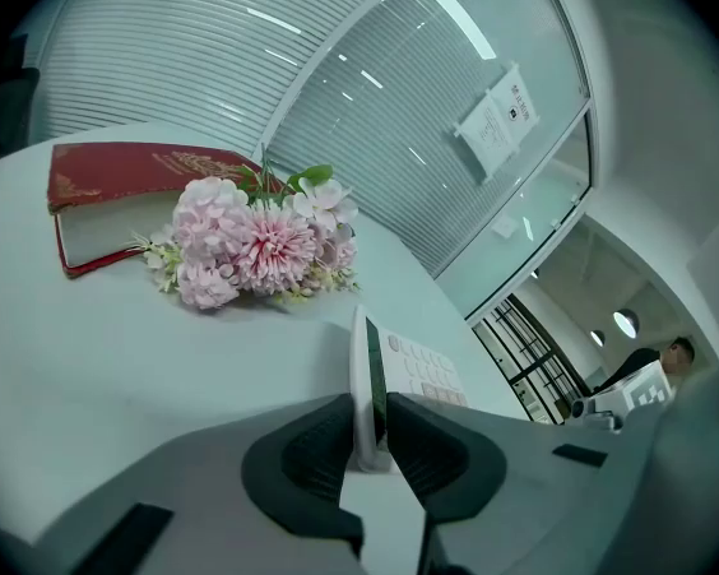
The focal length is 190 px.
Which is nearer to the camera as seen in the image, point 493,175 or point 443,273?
point 493,175

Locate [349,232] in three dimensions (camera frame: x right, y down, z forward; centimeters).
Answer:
(-0.9, -5.0, 17.3)

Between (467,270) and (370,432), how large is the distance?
153.4 cm

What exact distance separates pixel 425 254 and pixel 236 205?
1.090m

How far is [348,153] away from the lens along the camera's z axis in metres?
0.633

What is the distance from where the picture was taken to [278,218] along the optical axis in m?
0.114

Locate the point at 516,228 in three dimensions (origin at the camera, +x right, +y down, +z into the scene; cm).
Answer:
(122.4, -48.6, 122.8)

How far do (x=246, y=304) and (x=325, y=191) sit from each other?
4.24 inches

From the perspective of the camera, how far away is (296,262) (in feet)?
0.426

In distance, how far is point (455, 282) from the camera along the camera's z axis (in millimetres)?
1406

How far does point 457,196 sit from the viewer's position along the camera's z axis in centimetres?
86.8

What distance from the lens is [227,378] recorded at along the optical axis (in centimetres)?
9.5

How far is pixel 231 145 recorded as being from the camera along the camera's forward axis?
1.547ft

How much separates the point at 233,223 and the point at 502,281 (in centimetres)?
215.5

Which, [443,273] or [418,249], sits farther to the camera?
[443,273]

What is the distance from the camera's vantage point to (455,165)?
750 mm

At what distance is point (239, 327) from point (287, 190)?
0.104 metres

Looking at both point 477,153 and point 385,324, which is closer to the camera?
point 385,324

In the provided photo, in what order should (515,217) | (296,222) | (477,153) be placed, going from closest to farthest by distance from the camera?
(296,222)
(477,153)
(515,217)

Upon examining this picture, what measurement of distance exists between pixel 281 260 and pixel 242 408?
0.301 feet

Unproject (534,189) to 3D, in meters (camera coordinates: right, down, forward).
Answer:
(1.230, -0.733, 1.003)

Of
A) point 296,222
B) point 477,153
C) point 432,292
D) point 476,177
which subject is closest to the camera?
point 296,222

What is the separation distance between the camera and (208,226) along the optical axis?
83 mm
